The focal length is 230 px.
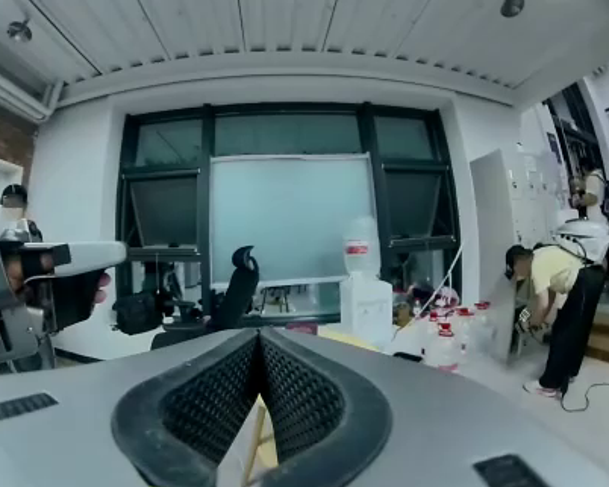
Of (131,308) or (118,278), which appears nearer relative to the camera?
(131,308)

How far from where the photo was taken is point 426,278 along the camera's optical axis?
9.005 feet

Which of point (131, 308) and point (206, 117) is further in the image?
point (206, 117)

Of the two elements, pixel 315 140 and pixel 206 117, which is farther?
pixel 315 140

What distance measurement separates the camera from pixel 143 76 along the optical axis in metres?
1.480

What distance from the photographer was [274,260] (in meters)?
2.139

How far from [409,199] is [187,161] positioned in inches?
95.46

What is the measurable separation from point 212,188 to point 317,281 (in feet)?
4.374

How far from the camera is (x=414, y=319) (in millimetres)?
2022

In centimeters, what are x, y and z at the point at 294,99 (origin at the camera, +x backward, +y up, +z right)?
(-206.0, 145.4, -6.3)

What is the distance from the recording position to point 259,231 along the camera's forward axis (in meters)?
2.108

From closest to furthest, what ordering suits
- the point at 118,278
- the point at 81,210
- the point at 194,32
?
the point at 194,32
the point at 81,210
the point at 118,278

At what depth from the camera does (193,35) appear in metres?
1.288

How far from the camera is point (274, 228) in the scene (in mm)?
2131

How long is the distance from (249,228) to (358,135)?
5.041ft

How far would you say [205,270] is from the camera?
1942 millimetres

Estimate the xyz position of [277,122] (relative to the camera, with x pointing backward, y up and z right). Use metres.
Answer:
(-2.194, 1.272, -0.253)

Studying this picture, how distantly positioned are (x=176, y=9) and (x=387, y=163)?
2286mm

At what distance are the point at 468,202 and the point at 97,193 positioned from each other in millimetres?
3566

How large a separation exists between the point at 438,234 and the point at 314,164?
1641 mm

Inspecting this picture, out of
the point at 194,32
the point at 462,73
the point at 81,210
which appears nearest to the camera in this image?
the point at 194,32

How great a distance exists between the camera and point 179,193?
1.995 meters

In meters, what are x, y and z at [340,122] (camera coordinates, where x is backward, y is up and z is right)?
(-2.301, 1.302, 0.420)
